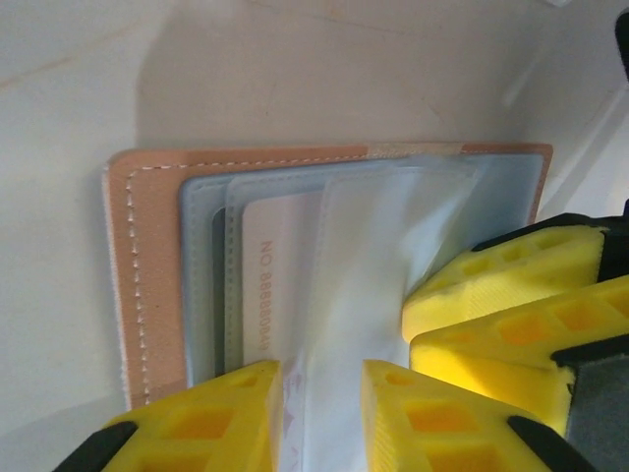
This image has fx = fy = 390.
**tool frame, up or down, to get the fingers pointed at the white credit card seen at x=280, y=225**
Up.

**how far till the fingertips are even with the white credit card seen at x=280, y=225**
11 mm.

